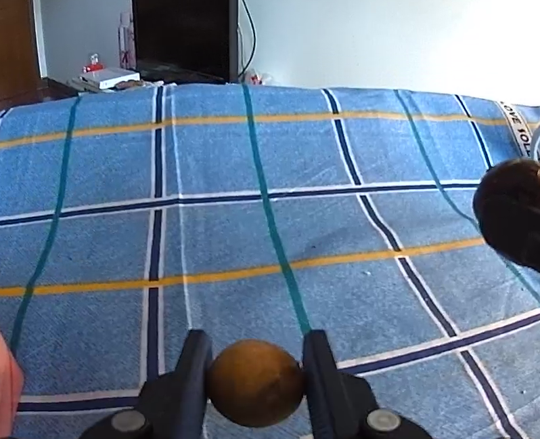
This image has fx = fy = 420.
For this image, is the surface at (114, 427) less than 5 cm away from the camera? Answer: nope
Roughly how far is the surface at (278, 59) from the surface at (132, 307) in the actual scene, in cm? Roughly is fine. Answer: 151 cm
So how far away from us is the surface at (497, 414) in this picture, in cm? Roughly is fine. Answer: 16 cm
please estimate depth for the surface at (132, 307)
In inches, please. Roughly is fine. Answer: 8 in
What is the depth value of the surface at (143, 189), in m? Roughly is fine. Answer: 0.30 m
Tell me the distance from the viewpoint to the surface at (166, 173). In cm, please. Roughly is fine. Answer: 31 cm
